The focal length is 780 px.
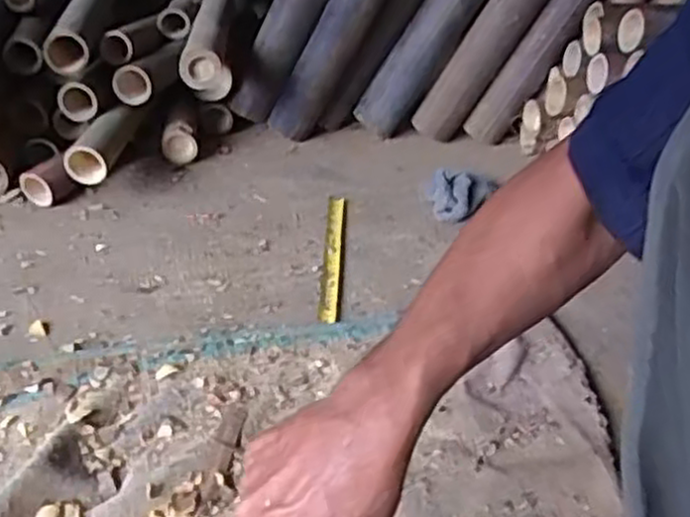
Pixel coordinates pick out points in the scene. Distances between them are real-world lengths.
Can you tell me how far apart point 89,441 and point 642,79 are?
527mm

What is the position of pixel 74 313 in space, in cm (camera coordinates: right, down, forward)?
(-29.5, 6.0, 84.8)

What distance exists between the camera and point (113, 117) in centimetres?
106.1

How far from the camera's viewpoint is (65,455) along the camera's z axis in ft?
2.162

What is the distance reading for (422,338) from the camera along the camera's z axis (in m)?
0.440

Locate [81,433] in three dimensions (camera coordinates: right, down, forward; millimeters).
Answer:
(-231, 153, 682)

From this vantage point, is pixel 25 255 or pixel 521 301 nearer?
pixel 521 301

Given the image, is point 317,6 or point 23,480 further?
point 317,6

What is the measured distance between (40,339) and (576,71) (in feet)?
2.765

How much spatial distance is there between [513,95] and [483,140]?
0.084 m

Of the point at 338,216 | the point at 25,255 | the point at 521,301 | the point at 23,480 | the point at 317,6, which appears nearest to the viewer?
the point at 521,301

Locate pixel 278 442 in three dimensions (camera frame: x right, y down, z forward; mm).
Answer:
(-38, 105, 444)

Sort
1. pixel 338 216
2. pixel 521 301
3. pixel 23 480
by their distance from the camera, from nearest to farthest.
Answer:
pixel 521 301, pixel 23 480, pixel 338 216

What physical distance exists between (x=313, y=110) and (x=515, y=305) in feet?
2.797

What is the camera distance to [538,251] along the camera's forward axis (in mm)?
453

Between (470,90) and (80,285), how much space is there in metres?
0.680

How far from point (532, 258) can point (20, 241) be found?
721 mm

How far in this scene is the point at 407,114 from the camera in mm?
1272

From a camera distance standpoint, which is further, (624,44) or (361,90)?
(361,90)

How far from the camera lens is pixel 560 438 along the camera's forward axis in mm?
739

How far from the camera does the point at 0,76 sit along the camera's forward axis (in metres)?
1.025

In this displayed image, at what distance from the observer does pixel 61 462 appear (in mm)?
649

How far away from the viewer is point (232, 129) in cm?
125.7
